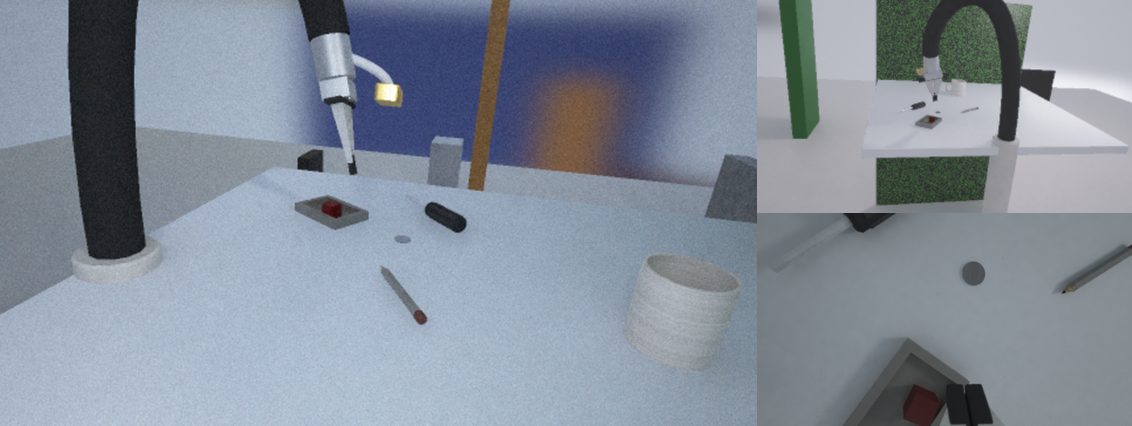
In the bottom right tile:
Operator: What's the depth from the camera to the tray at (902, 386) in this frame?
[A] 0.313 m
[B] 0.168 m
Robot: [B]
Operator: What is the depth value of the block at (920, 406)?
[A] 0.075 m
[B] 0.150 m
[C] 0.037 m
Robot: [B]
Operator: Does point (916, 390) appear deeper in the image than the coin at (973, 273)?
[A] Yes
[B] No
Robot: [B]
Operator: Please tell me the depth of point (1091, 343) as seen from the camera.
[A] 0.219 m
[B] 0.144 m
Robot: [A]
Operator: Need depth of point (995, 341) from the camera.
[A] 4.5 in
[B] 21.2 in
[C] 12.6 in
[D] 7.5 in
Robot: [D]
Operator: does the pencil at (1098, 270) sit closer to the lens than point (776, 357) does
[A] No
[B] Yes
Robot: [A]
